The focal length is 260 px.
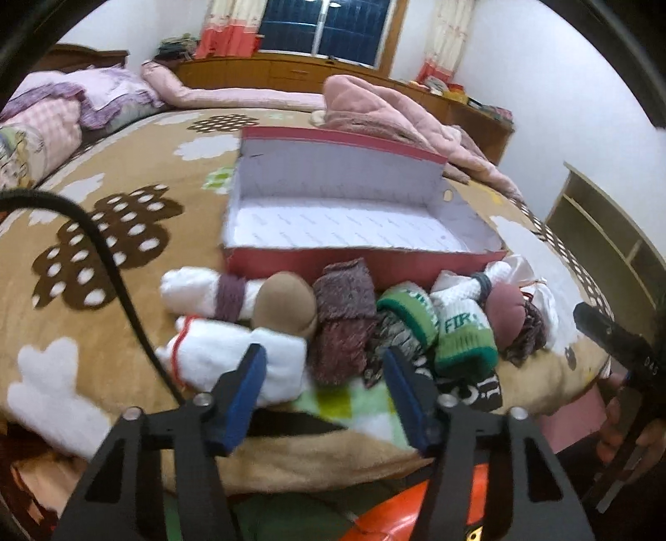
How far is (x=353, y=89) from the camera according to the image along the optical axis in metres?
0.46

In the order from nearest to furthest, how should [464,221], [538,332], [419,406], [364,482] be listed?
[419,406]
[364,482]
[538,332]
[464,221]

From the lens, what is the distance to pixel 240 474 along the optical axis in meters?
0.12

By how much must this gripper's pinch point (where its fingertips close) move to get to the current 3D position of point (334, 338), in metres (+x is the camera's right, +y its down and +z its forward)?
(0.007, -0.006, 0.006)

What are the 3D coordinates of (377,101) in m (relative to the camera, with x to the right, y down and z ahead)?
(0.128, -0.418, 0.463)

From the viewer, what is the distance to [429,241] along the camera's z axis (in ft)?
0.96

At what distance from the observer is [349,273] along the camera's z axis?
0.15m

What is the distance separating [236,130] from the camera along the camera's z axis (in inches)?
21.75

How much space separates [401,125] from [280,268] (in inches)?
18.87

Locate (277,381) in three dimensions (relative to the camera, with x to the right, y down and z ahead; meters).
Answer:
(-0.024, 0.052, 0.128)

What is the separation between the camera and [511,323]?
0.16 metres

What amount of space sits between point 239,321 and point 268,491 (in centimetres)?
12.2

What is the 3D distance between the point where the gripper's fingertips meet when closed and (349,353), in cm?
1.6

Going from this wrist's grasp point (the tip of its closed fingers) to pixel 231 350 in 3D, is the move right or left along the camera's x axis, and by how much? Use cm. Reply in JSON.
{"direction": "left", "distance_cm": 4.7}

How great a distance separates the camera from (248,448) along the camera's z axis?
12.6cm

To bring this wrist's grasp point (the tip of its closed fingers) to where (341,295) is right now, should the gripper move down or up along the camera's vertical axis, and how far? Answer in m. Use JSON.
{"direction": "up", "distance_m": 0.029}

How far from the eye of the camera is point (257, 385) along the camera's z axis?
0.10 metres

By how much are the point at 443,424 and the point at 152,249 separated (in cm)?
26.4

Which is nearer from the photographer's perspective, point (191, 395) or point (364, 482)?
point (191, 395)

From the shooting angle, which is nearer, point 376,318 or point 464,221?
point 376,318

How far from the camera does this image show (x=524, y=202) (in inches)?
25.40

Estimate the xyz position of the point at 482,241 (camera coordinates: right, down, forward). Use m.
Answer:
(0.194, -0.052, 0.260)

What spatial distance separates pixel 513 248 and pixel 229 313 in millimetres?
439

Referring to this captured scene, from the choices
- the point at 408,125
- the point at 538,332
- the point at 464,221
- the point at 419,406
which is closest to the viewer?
the point at 419,406

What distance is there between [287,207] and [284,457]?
0.26m

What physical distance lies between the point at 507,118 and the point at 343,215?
6.937 feet

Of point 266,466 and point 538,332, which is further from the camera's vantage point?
point 538,332
